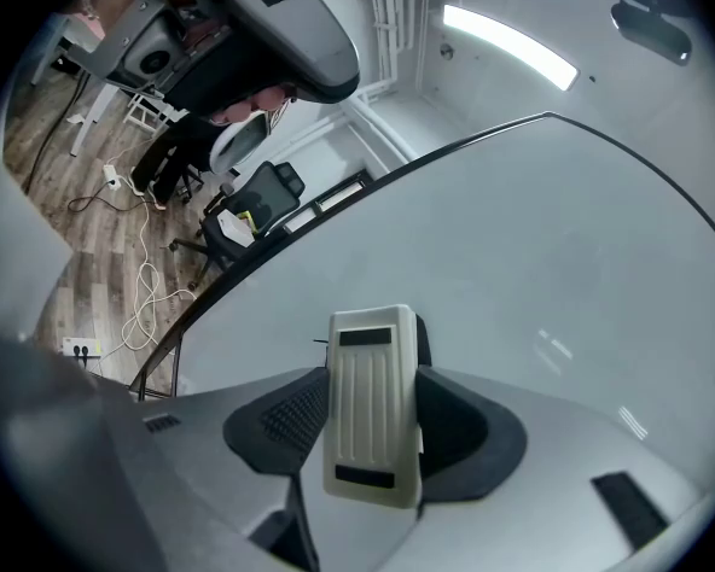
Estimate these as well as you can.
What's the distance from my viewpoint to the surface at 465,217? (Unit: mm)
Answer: I'd say 151 millimetres.
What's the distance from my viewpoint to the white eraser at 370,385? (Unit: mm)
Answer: I'd say 91 millimetres.
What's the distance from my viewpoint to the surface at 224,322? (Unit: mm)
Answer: I'd say 239 millimetres.
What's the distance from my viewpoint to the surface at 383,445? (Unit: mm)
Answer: I'd say 75 millimetres.
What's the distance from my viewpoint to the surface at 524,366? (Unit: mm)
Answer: I'd say 82 millimetres.
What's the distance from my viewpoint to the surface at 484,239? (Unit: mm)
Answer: I'd say 132 millimetres.
